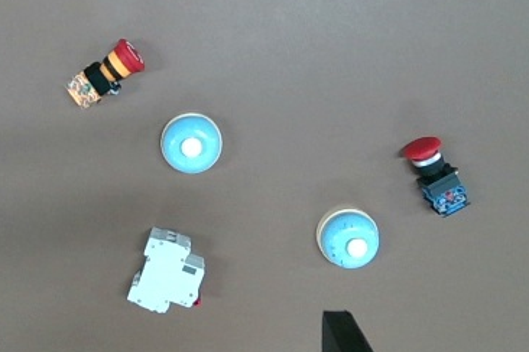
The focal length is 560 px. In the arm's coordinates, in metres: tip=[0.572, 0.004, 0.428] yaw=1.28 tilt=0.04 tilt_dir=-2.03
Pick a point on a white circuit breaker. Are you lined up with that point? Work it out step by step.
White circuit breaker: at (169, 277)
Going straight down, the gripper lands at: (194, 137)
Offset right in the image ≈ -0.027 m
Offset up in the image ≈ -0.146 m
Image right, in the arm's axes = (cos(yaw), sin(yaw)) = (cos(1.28), sin(1.28)) = (0.287, 0.958)
Image up, in the arm's axes = (-sin(yaw), cos(yaw)) = (-0.958, 0.287)
Move = offset right × image right + offset up × image up = -0.027 × (0.287, 0.958) + (-0.146) × (-0.958, 0.287) = (0.132, -0.068) m
New position = tip + move = (0.572, 0.004) + (0.132, -0.068) = (0.704, -0.064) m
Distance to move = √(0.132² + (-0.068)²) = 0.148 m
Lined up (within 0.02 m)? 0.148 ≥ 0.02, so no
